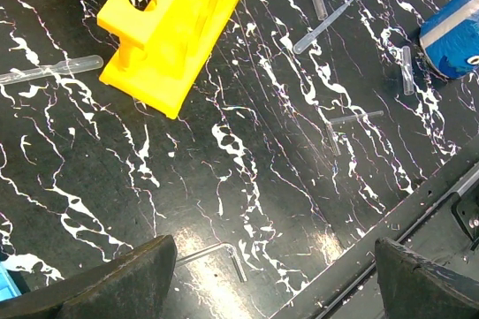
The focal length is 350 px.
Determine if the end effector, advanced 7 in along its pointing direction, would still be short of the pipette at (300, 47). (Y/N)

Y

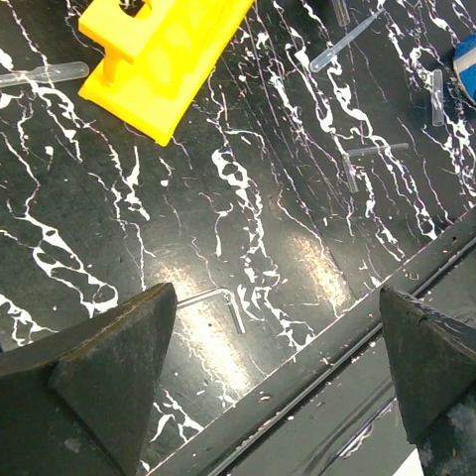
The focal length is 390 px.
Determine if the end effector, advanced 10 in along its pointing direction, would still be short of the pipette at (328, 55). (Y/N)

Y

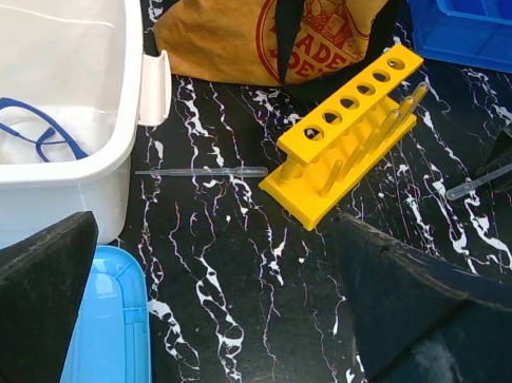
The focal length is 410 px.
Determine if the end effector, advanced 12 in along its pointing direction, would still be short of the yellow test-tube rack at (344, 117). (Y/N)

N

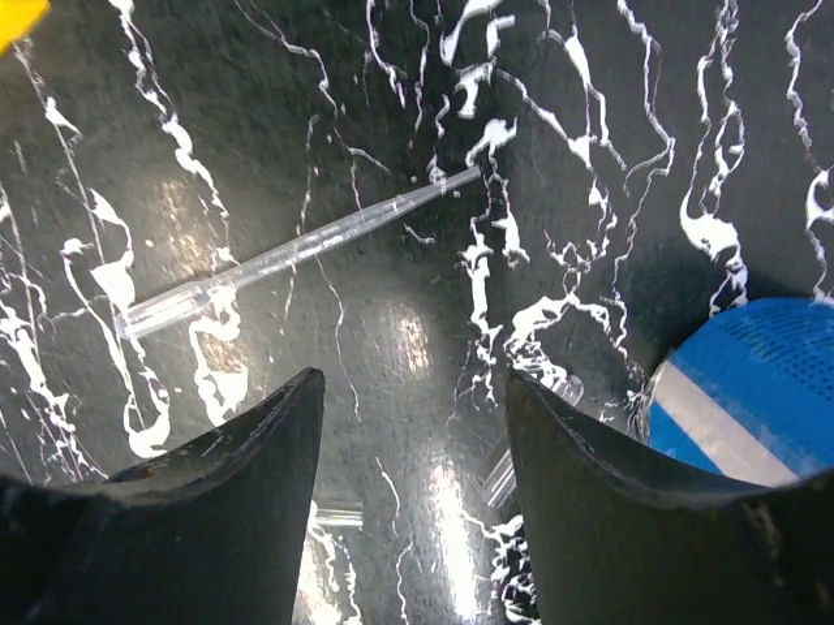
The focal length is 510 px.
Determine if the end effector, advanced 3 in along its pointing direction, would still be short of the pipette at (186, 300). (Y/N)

N

